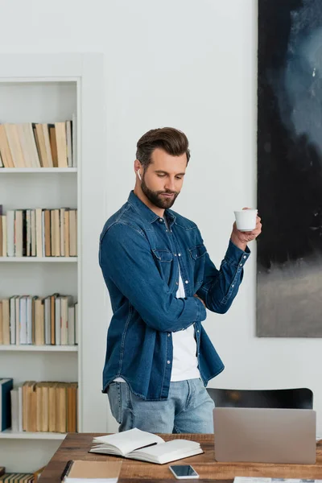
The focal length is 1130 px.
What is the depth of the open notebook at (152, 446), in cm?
383.7
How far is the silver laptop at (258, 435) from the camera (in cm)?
374.0
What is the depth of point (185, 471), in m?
3.680
